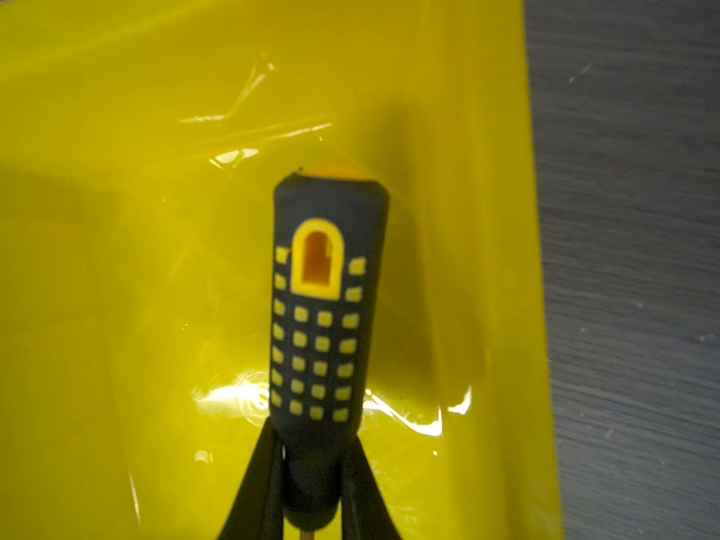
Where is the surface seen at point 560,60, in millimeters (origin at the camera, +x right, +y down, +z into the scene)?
(72, -71, 117)

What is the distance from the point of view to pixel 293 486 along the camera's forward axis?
0.071 metres

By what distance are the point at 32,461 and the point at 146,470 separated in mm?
46

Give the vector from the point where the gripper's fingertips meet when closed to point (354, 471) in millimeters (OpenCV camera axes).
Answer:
(9, -5, -22)

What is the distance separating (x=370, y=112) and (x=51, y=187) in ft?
0.460

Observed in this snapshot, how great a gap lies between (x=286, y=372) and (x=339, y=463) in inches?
1.01

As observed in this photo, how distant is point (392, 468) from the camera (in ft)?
0.453

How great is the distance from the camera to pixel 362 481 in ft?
0.229

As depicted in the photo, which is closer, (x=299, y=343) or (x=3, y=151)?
(x=299, y=343)

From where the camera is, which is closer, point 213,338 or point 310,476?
point 310,476

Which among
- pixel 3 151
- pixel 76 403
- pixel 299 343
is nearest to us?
pixel 299 343

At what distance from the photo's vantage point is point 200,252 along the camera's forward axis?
128 mm

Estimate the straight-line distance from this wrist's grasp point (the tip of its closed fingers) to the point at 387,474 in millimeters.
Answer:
61

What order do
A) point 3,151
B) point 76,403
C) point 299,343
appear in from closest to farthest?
point 299,343
point 3,151
point 76,403

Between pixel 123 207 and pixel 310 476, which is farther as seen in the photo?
pixel 123 207

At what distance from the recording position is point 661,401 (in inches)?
4.95

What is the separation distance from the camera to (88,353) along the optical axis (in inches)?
5.16

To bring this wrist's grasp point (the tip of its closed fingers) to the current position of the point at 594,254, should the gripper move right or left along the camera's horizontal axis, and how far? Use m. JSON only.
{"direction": "right", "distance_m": 0.097}

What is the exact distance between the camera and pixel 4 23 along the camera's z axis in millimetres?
59

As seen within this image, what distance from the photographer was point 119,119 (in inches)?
3.80

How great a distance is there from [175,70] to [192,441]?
145 mm

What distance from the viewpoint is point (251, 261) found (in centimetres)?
12.6

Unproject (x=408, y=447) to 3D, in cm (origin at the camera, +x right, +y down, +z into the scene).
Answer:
(2.1, 7.3, 13.7)

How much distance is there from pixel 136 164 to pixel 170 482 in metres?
0.143

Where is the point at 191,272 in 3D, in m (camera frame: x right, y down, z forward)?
(-0.076, 0.001, 0.129)

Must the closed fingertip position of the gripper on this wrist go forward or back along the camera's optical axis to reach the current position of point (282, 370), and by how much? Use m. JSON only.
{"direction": "back", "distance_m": 0.028}

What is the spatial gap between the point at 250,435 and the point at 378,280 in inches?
4.48
